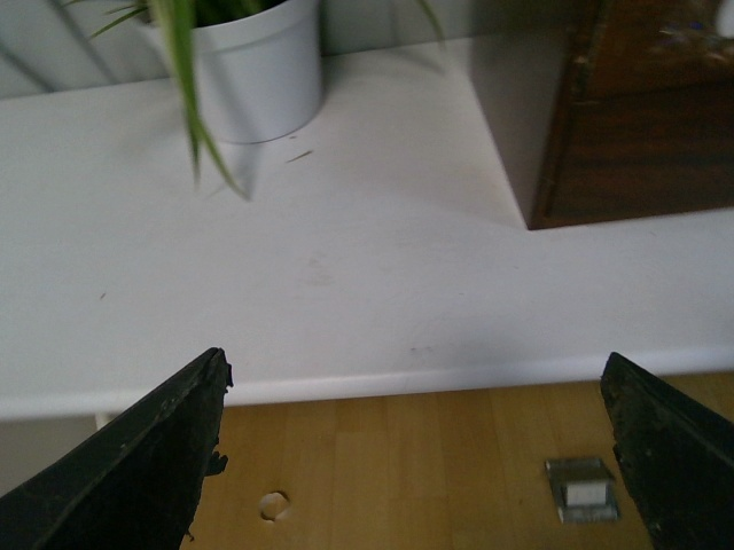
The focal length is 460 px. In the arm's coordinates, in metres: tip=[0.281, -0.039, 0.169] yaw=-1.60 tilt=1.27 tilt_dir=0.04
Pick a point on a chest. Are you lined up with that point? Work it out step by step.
Chest: pixel (643, 126)
Where the gripper would land if it went straight down: below the image
Error right in the image: about 0.149 m
Error up in the image: about 0.212 m
Image right, in the arm's axes = (cos(yaw), sin(yaw)) = (cos(-1.60), sin(-1.60)) = (-0.029, -1.000)
Image up, in the arm's axes = (-sin(yaw), cos(yaw)) = (1.000, -0.029)
Move = error right * image right + error up * image up = 0.149 * (-0.029, -1.000) + 0.212 * (1.000, -0.029) = (0.208, -0.155) m
Target = tip + move = (0.281, -0.039) + (0.208, -0.155) = (0.489, -0.194) m
Length of the move = sqrt(0.208^2 + (-0.155)^2) = 0.259 m
Lined up (within 0.02 m)? 0.259 >= 0.02, so no
